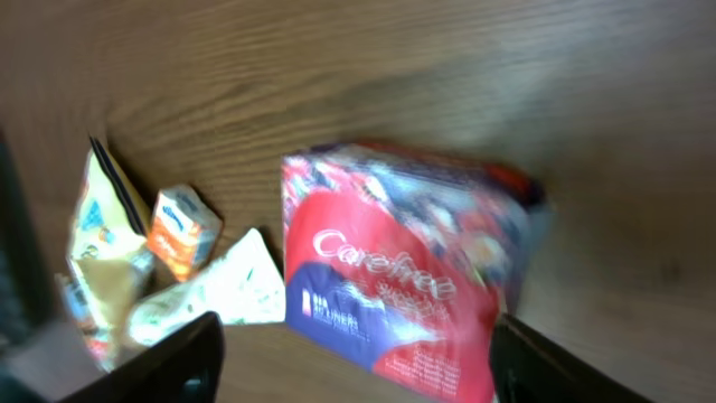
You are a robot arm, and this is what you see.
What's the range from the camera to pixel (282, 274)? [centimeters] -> 29.5
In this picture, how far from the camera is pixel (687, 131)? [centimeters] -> 15.2
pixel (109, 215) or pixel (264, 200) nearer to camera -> pixel (264, 200)
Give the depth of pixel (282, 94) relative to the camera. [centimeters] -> 25.1
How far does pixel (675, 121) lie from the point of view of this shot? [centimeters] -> 15.3
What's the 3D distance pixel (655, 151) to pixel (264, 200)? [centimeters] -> 24.3
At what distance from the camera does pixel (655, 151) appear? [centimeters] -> 15.9
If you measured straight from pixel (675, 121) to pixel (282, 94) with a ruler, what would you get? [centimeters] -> 21.5
